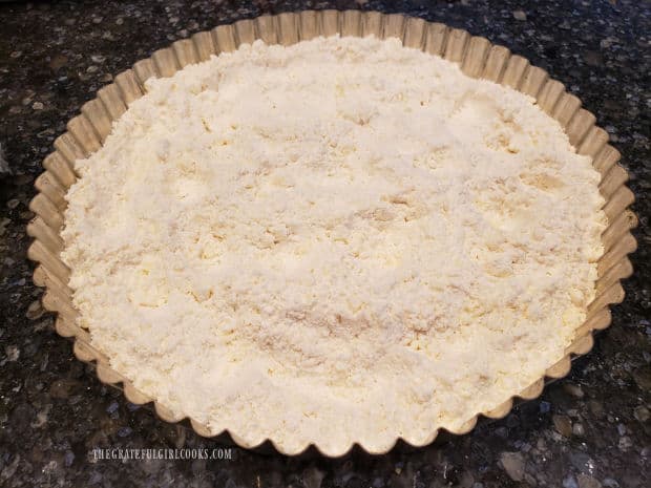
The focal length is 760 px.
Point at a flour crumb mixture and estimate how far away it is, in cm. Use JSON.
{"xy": [332, 244], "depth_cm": 33.1}
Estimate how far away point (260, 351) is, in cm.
31.0
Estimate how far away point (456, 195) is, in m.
0.343
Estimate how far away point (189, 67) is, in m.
0.411
